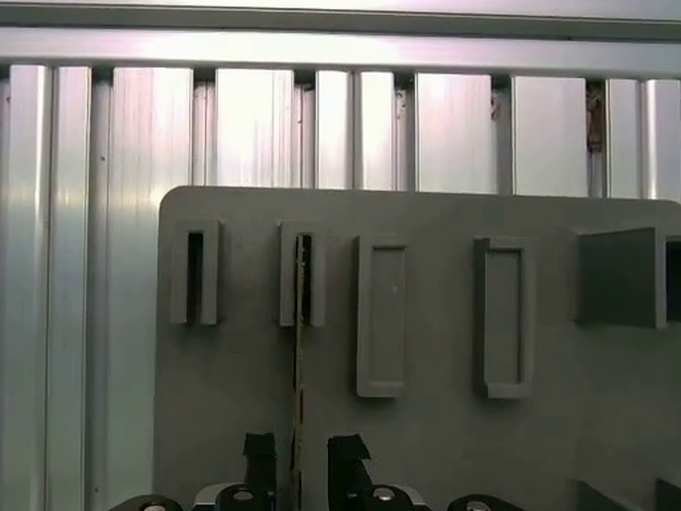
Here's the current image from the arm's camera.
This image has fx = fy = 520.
[request] To grasp the grey slot holder at (x=504, y=261), what opening width is needed?
[reply] Approximately 21 mm
[request] dist the grey holder plate at (x=448, y=354) to the grey slot holder at (x=504, y=261)?
[reply] Approximately 40 mm
[request] Checking: how far is the grey slot holder at (x=504, y=261) from my camera right now?
[reply] Approximately 191 mm
